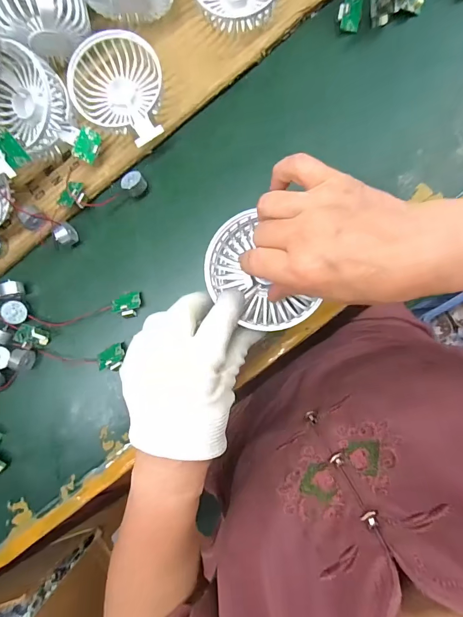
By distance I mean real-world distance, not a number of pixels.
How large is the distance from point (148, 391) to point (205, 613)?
0.16 m

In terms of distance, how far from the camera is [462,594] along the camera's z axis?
15.1 cm

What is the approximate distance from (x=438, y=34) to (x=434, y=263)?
31.7 cm

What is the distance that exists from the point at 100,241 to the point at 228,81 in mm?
215

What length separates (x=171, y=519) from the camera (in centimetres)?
23.3

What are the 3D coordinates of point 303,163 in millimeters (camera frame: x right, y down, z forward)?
(41, -84, 199)

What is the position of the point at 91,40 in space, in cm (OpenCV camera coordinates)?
(-13.2, -25.4, 32.7)

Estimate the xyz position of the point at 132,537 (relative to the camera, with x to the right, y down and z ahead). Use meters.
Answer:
(-0.072, 0.167, 0.252)

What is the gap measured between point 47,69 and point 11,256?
18.5 centimetres

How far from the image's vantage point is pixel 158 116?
13.86 inches

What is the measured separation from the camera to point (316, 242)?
0.617 feet

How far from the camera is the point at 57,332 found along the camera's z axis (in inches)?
14.51

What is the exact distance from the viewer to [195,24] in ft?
1.17

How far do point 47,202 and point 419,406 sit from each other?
38.8 cm

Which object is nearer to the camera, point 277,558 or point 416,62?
point 277,558

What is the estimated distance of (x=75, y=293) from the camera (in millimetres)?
373

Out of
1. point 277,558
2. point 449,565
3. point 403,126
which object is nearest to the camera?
point 449,565

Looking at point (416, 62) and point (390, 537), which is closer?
point (390, 537)

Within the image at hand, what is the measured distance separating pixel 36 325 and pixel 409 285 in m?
0.35

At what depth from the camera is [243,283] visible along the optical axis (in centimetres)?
27.5

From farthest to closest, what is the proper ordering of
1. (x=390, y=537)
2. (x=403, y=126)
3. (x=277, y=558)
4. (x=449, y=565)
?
(x=403, y=126) → (x=277, y=558) → (x=390, y=537) → (x=449, y=565)

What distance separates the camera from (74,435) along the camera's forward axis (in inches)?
14.52

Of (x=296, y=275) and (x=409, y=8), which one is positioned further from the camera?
(x=409, y=8)
